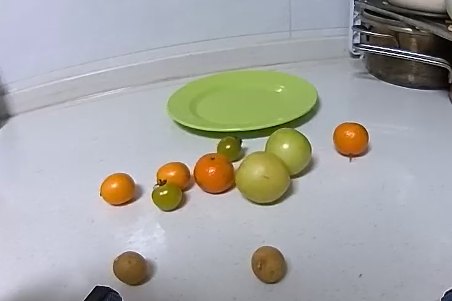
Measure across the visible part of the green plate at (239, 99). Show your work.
Physical span ≈ 22.1 cm
Opposite edges: (166, 107), (317, 94)
Span in the image = sqrt((317 - 166)^2 + (107 - 94)^2) = 152 px
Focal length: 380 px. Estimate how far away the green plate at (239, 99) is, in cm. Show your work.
Distance from the camera = focal length * physical span / span in the image = 380 * 22.1 / 152 = 55.2 cm
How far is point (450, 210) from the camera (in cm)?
35.5
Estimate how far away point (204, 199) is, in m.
0.382
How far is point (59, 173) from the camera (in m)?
0.431
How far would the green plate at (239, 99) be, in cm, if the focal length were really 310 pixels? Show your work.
Distance from the camera = focal length * physical span / span in the image = 310 * 22.1 / 152 = 45.1 cm
